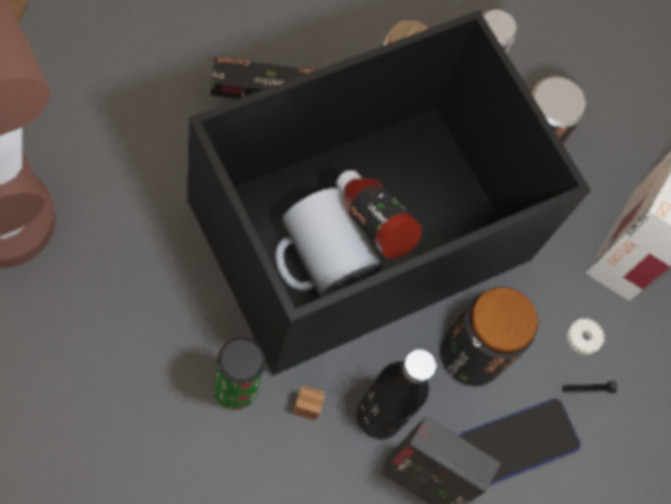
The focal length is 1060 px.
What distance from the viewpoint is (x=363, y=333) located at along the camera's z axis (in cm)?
132.9

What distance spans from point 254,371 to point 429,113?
49.5 cm

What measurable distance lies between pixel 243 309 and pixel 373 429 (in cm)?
21.7

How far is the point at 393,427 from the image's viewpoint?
48.45 inches

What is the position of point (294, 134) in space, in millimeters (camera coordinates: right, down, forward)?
(-52, -147, 1325)

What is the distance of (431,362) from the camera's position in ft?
3.590

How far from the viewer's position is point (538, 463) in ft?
4.269

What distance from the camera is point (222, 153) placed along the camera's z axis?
4.182 feet

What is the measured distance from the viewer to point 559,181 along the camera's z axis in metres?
1.247

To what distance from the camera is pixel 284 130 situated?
1.302 metres

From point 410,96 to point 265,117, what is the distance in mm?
241

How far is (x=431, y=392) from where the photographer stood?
1.324 meters

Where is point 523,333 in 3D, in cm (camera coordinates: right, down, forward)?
(21.3, 9.3, 120.7)

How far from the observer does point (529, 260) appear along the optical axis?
4.604 feet

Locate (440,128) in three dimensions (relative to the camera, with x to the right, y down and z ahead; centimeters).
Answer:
(14.5, -16.9, 146.3)
